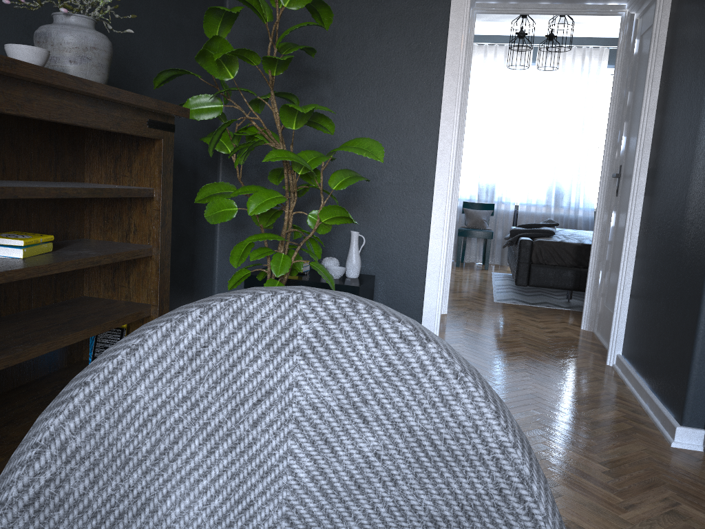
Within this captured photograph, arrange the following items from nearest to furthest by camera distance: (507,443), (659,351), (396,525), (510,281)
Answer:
(507,443) → (396,525) → (659,351) → (510,281)

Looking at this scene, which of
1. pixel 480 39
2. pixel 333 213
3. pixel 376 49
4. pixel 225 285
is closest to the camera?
pixel 333 213

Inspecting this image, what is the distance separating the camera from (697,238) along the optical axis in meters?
2.43

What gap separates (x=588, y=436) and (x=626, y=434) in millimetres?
178

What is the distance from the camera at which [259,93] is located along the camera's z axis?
3743 millimetres

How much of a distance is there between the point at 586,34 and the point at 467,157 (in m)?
2.09

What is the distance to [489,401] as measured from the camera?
55 centimetres

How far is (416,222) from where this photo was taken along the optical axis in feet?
11.9

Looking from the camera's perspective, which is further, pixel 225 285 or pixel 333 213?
pixel 225 285

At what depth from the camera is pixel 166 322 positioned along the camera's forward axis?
1.86 feet

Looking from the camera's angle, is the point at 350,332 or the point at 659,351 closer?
the point at 350,332

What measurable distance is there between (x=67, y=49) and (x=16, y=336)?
36.5 inches

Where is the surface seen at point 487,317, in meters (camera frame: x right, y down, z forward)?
(1.01, 0.33, 4.58)

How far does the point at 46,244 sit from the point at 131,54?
120 cm

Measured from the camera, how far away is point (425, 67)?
3515 millimetres

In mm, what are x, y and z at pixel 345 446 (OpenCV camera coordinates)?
(-6, 167, 591)

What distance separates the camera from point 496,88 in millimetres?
7757

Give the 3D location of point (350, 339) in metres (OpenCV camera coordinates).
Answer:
(0.00, 0.06, 0.60)

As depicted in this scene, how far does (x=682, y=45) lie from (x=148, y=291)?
2.70m

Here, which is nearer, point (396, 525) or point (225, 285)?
point (396, 525)

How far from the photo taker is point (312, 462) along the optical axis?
59 centimetres

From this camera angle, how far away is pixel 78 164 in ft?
8.10

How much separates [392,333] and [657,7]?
3392mm
